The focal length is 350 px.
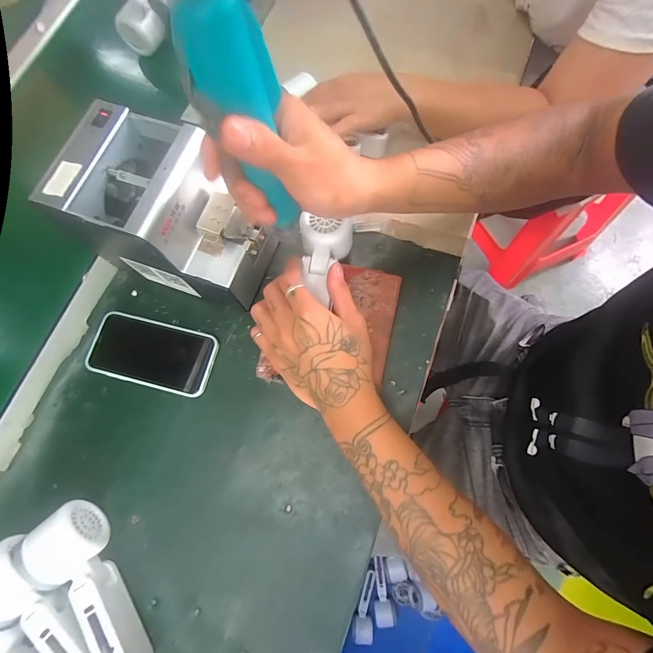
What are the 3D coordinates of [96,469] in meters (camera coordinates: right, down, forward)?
(-0.253, 0.157, 0.382)

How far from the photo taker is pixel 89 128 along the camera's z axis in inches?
12.82

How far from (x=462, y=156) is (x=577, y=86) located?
0.246m

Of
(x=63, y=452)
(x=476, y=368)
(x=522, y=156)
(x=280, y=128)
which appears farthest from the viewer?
(x=476, y=368)

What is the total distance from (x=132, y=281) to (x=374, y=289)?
30.5cm

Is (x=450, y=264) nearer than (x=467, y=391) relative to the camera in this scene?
Yes

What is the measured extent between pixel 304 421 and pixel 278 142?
0.284 metres

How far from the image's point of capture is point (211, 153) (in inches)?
9.34

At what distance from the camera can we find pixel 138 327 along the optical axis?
0.416 meters

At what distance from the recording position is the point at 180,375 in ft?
1.315

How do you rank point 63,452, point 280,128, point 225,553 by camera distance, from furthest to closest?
1. point 63,452
2. point 225,553
3. point 280,128

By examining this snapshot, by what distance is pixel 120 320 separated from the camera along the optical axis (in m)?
0.419

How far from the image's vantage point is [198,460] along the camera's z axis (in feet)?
1.233

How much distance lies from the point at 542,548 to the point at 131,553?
0.497m

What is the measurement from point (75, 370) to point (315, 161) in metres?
0.373

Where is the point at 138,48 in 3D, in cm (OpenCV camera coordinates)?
(-29.5, -43.8, 54.6)

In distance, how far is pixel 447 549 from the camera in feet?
0.884

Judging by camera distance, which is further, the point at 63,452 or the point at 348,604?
the point at 63,452

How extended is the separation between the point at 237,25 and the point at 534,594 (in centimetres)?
41.2

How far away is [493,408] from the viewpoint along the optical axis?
1.592 feet

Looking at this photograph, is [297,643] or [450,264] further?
[450,264]

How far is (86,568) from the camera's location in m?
0.324

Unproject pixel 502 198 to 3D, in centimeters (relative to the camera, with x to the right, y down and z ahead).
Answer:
(17.5, -12.7, 34.4)
